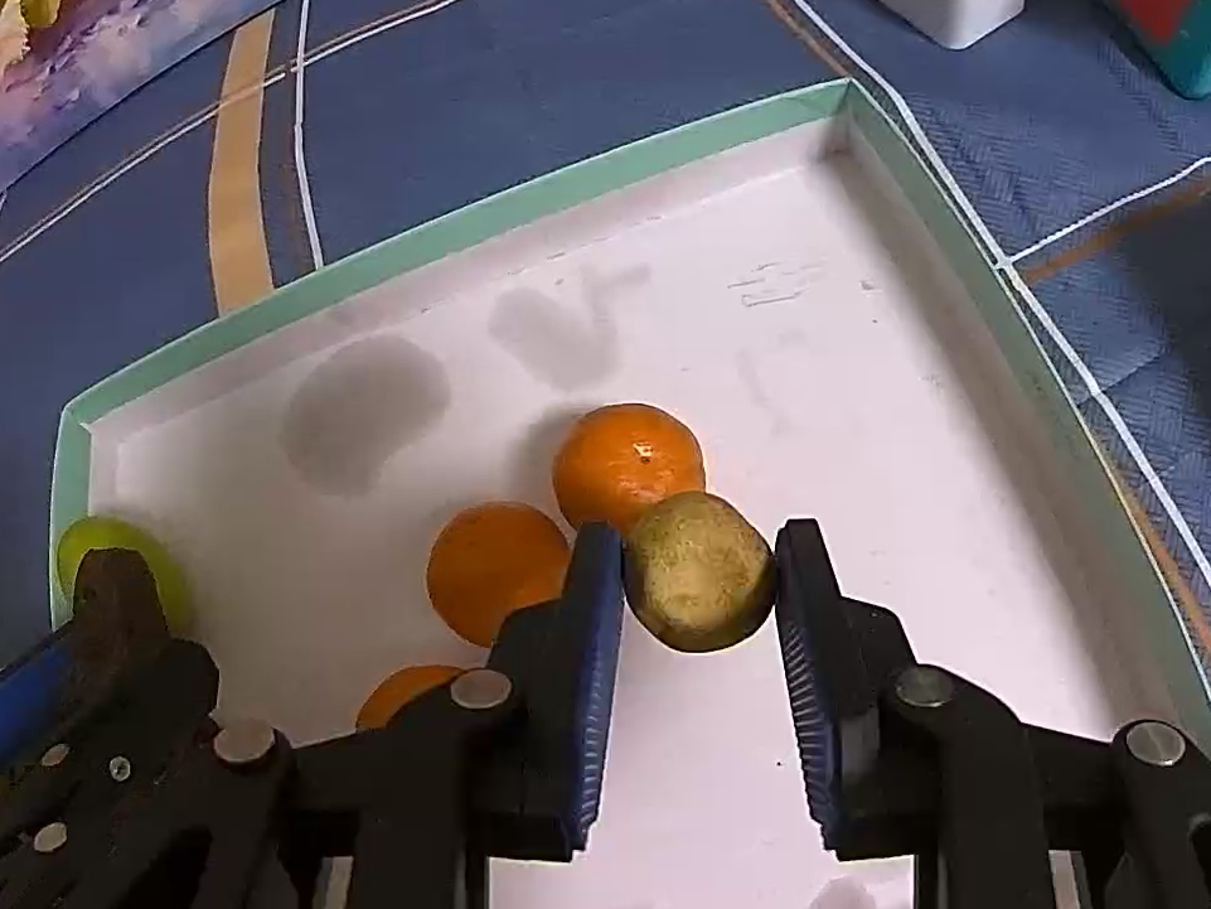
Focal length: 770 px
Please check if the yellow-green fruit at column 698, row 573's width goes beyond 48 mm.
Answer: No.
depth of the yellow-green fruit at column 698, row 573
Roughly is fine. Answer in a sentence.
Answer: Seen from the camera, the yellow-green fruit at column 698, row 573 lies at a depth of 107 mm.
